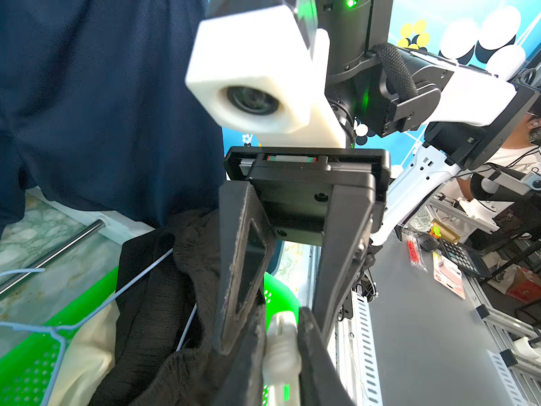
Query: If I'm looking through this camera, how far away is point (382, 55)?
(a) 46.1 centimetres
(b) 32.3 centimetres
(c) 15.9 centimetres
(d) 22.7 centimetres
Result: (c)
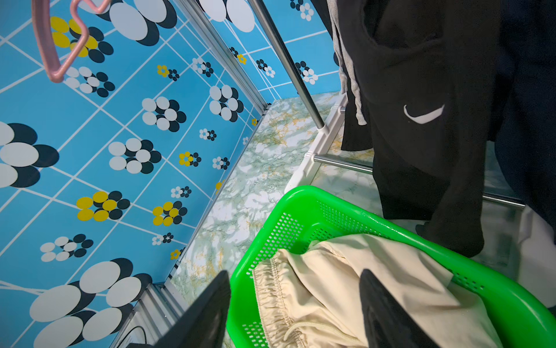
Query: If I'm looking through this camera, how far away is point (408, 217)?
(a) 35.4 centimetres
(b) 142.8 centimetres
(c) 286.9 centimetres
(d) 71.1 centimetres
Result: (a)
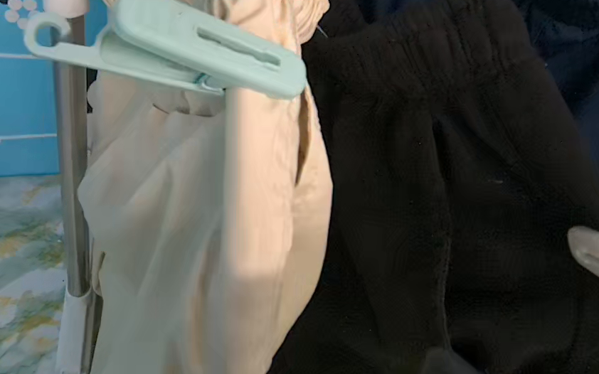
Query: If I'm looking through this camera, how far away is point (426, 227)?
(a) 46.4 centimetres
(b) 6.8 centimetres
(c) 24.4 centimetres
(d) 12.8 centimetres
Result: (c)
